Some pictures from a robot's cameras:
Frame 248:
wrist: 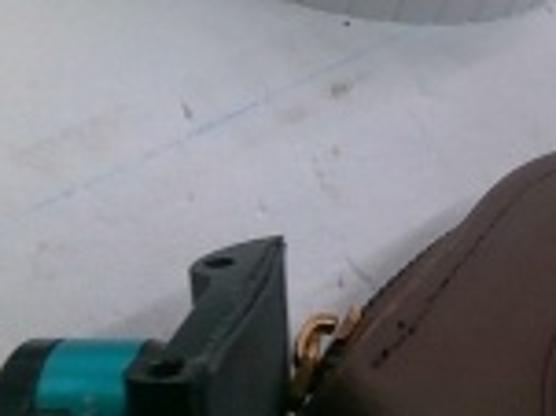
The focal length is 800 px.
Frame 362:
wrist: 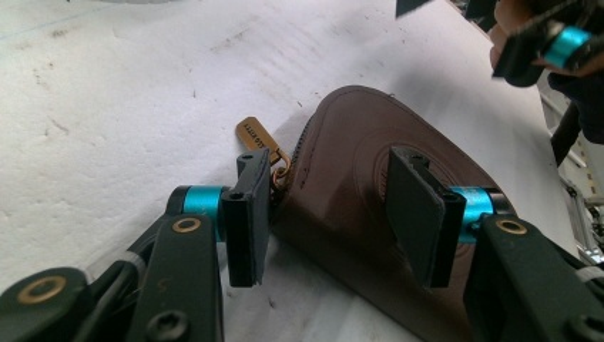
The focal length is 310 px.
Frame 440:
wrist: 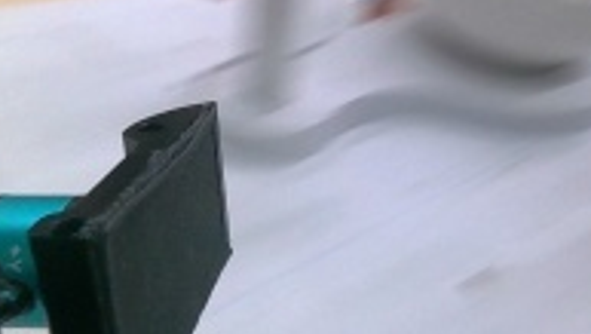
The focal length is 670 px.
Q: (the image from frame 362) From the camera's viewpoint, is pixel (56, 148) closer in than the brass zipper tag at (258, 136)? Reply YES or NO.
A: YES
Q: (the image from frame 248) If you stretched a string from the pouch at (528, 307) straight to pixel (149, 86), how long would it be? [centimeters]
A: 7.8 centimetres
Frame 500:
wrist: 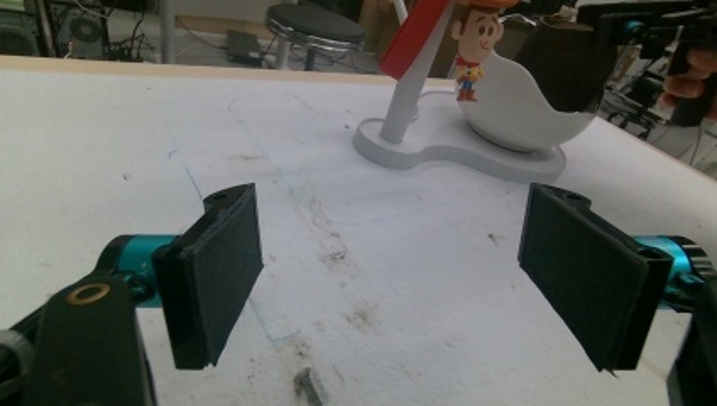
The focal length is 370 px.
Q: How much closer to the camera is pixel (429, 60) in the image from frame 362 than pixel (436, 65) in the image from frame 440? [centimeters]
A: 5.1 centimetres
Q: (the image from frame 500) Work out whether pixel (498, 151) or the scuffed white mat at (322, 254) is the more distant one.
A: pixel (498, 151)
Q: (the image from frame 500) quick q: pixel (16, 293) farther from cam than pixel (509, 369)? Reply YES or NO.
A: NO
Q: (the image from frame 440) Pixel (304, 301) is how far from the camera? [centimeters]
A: 21.7 centimetres
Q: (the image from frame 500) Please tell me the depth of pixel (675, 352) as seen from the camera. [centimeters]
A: 21.9 centimetres
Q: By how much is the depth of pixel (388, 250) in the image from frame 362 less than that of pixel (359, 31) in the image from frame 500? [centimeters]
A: 105.6 centimetres
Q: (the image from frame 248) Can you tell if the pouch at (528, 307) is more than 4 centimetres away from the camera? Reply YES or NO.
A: YES
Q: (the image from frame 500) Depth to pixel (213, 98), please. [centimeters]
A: 30.4 centimetres
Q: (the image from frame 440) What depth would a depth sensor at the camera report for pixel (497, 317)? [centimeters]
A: 21.9 centimetres
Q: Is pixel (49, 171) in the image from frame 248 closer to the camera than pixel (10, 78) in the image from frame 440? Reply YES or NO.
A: YES
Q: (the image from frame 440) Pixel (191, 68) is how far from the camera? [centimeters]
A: 31.6 centimetres
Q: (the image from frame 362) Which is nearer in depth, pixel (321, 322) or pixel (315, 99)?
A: pixel (321, 322)
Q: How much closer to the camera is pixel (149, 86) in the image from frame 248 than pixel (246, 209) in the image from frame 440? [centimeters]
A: 10.8 centimetres
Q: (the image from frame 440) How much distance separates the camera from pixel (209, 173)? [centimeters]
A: 9.7 centimetres
